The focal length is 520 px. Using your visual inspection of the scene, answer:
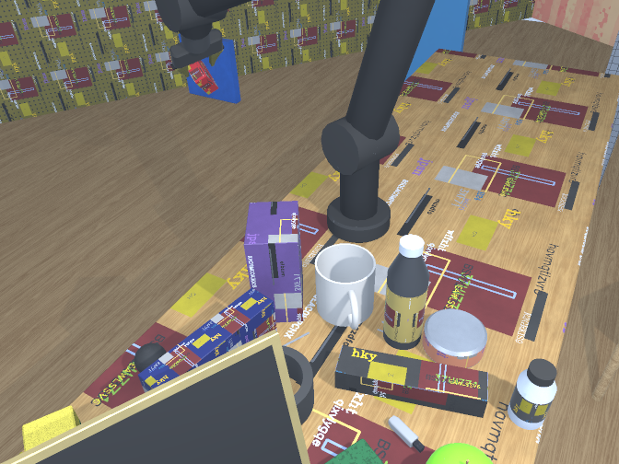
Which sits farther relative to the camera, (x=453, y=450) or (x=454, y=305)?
(x=454, y=305)

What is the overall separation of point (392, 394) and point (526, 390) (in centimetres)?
16.0

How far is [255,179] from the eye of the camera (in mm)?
2498

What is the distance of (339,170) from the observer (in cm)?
84.6

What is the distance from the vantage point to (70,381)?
1.630 metres

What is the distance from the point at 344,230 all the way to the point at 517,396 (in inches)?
15.68

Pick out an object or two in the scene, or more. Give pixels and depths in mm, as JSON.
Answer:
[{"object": "box", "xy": [413, 380], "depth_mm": 642}, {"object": "can", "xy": [454, 338], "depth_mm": 693}, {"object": "plug", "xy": [405, 433], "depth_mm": 613}]

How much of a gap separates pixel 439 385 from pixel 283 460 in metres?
0.221

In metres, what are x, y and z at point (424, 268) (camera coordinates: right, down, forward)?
(0.145, 0.046, 0.651)

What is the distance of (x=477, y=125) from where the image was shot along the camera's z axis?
4.065 feet

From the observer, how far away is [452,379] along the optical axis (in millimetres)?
640

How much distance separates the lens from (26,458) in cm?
38.9

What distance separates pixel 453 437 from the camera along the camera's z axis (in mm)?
619

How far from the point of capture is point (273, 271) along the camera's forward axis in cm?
70.9

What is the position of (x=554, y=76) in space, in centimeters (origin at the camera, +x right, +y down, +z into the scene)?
(69.6, -44.0, 145.2)

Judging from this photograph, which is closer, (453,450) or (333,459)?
(453,450)

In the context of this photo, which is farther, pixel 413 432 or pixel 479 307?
pixel 479 307

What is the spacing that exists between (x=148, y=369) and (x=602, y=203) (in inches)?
87.13
